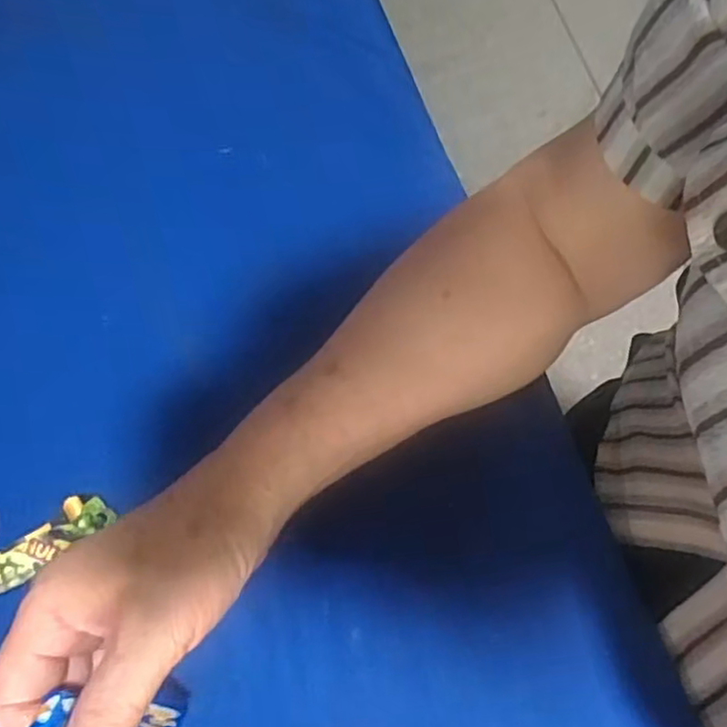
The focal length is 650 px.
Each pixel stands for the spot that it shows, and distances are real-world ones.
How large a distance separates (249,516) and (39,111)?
421 mm

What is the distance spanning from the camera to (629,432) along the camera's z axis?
0.375m

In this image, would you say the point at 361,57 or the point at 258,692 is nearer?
the point at 258,692

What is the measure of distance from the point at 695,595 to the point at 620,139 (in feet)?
0.729

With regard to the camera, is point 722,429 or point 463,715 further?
point 463,715

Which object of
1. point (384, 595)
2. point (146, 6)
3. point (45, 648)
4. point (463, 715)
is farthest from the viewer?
point (146, 6)

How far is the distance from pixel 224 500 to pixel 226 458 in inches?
0.78

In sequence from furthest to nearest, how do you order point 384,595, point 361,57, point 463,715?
point 361,57, point 384,595, point 463,715

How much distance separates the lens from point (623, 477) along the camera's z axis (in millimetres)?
359

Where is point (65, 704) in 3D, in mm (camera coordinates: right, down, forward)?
(-113, 131, 253)

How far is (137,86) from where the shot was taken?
20.43 inches

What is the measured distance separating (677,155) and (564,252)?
3.59 inches

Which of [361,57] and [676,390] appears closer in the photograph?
[676,390]

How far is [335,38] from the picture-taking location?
1.666ft

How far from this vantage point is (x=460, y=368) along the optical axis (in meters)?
0.324

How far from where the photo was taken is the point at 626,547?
33.9cm

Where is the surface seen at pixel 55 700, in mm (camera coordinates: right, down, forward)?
(-115, 128, 250)

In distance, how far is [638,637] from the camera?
317 mm

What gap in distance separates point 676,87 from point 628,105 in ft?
0.104

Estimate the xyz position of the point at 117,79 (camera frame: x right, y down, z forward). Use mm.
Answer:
(-184, -214, 525)

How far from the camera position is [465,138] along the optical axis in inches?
58.39

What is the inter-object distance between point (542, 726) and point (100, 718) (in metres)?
0.197

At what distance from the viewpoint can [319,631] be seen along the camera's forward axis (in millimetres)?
326
